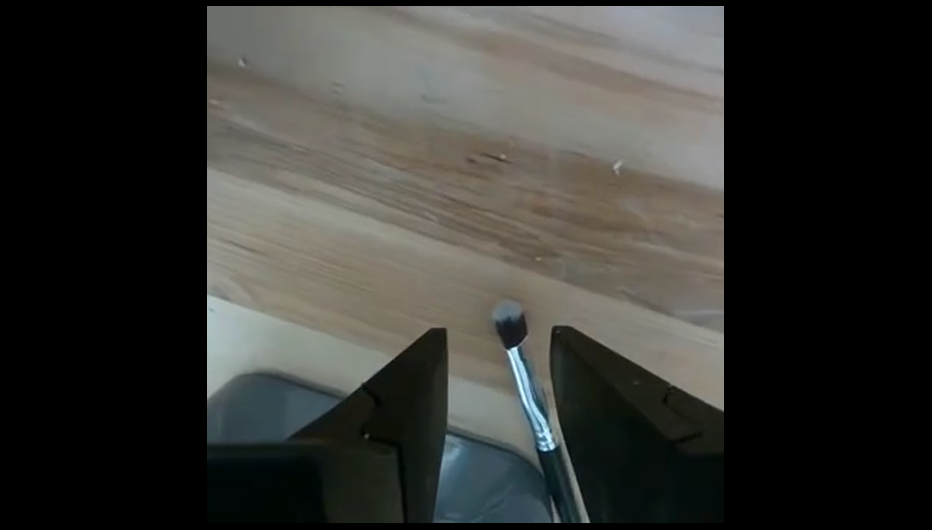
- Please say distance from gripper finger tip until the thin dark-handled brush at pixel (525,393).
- 3.8cm.
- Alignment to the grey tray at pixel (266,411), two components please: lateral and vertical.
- 7.2cm to the left, 3.7cm down.
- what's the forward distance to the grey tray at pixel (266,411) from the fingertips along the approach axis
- 2.6cm.
